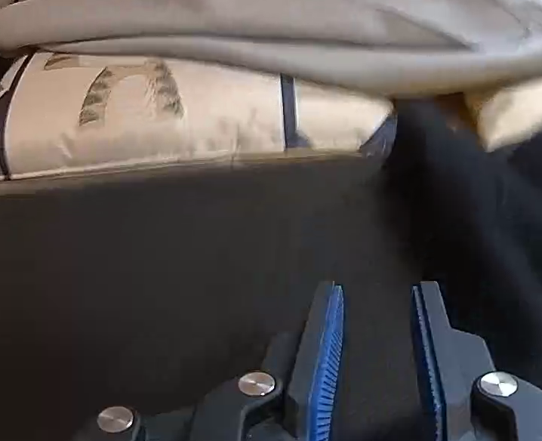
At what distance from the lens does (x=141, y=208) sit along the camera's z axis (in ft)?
0.773

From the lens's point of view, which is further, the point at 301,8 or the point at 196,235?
the point at 301,8

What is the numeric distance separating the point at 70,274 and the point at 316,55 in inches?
12.93

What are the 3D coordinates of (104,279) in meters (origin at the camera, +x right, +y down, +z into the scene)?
(-0.080, 0.028, 0.211)

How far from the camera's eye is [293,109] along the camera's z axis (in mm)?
440

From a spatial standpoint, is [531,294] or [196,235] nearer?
[531,294]

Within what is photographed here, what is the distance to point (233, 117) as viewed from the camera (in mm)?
436

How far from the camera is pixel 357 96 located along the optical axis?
44.9 cm

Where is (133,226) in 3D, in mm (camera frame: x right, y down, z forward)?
(-70, 4, 229)

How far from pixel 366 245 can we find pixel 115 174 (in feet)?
1.066

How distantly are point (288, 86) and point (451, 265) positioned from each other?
0.299 metres

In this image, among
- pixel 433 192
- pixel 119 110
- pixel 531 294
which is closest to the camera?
pixel 531 294

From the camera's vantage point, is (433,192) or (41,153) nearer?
(433,192)

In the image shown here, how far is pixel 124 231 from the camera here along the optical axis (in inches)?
8.96

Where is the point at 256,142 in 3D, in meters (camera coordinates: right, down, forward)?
(-0.015, -0.074, 0.443)

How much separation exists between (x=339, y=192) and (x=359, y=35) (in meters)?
0.274

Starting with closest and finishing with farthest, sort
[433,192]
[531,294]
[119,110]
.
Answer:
1. [531,294]
2. [433,192]
3. [119,110]

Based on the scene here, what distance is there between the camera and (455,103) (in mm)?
511

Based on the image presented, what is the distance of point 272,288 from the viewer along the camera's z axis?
199mm

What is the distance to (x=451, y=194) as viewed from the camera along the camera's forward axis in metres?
0.203

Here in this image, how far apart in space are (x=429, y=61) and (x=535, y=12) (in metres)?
0.168

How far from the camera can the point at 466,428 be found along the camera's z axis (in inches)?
2.68

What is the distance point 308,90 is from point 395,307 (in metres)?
0.305
